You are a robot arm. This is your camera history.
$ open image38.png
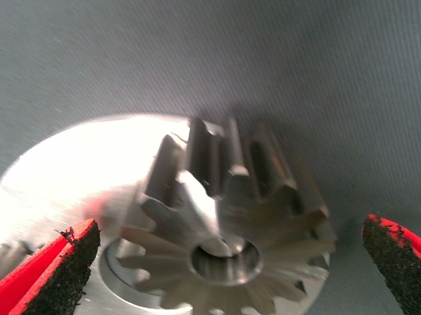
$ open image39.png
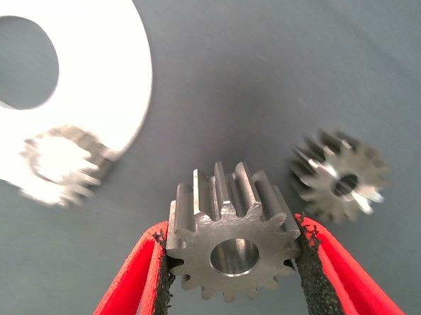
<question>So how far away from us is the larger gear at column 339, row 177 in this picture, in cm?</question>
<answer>15.6</answer>
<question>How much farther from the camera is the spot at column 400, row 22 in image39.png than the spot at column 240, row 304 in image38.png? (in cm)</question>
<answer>7.9</answer>
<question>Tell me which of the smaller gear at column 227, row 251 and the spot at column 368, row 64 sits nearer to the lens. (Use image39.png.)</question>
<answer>smaller gear at column 227, row 251</answer>
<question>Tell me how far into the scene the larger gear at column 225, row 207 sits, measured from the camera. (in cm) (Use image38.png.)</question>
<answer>5.9</answer>
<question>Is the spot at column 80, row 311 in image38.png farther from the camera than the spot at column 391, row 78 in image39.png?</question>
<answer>no</answer>
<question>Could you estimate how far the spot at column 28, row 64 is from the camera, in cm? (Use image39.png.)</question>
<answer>14.6</answer>
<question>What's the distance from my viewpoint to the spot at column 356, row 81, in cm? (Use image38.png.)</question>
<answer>8.1</answer>
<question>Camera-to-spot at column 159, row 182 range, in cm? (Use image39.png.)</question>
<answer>17.8</answer>
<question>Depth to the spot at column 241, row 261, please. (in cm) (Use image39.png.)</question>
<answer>8.9</answer>
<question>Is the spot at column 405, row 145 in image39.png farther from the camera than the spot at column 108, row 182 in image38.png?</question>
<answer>yes</answer>
